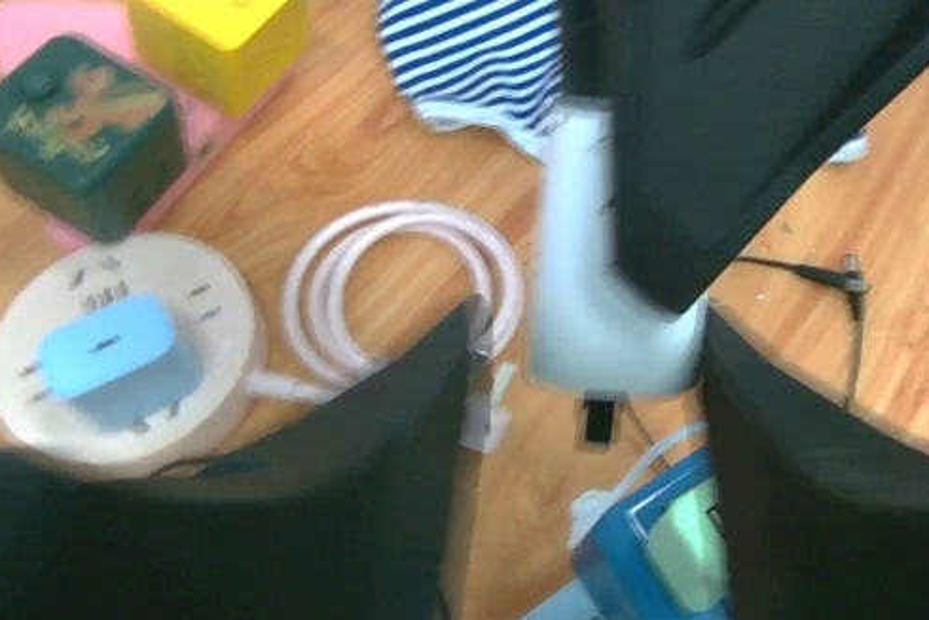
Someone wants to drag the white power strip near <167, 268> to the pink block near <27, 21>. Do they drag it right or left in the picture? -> left
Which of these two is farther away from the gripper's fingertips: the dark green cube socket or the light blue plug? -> the dark green cube socket
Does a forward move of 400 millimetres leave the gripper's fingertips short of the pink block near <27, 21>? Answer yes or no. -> no
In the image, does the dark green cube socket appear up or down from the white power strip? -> up
